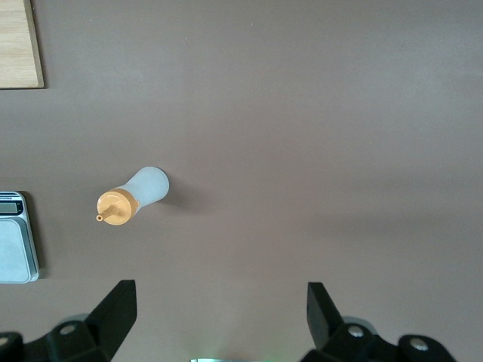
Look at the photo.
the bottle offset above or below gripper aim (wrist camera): Up: 1.3 centimeters.
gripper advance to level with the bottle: 33.9 centimeters.
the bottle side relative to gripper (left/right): Left.
